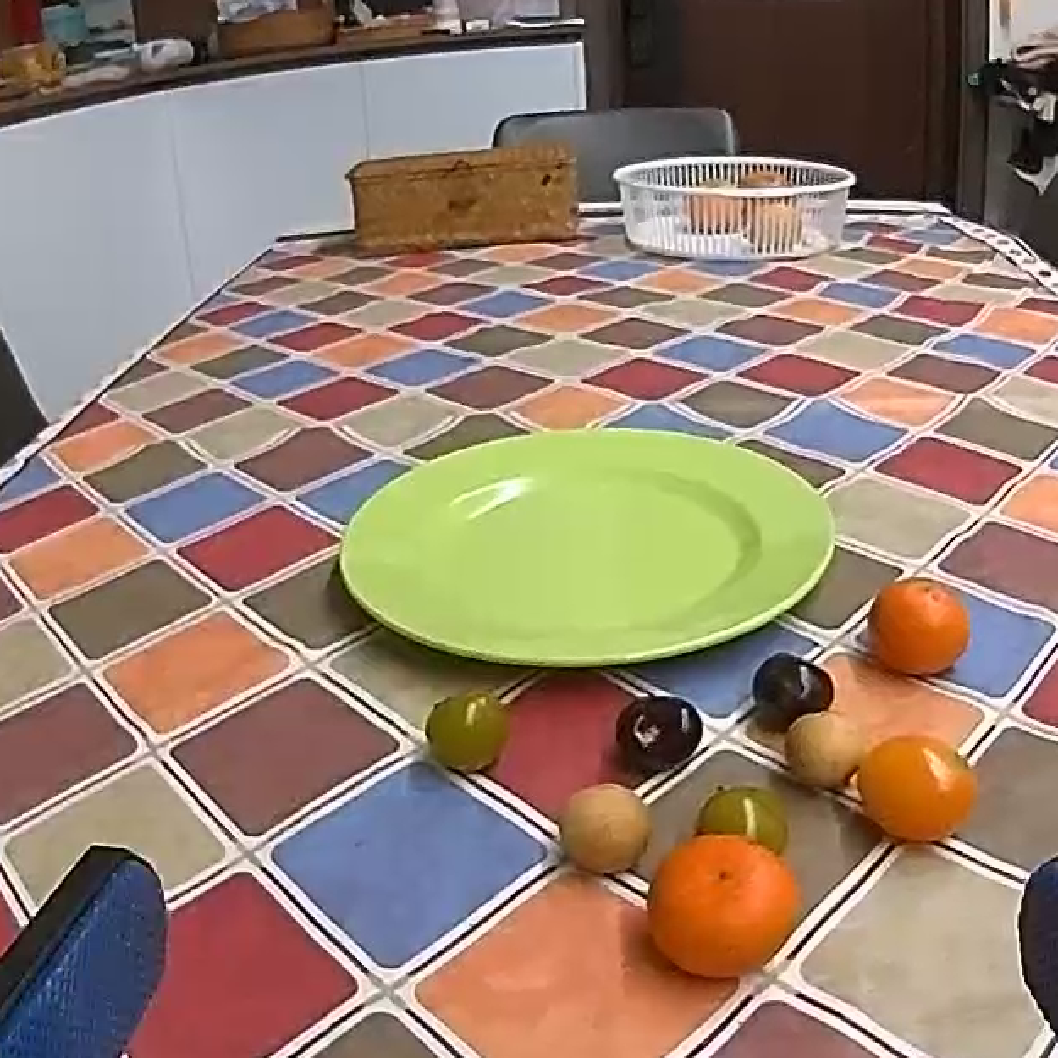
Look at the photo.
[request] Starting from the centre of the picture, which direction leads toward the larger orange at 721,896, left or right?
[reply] right
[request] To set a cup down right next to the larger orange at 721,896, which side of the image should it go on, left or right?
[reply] right
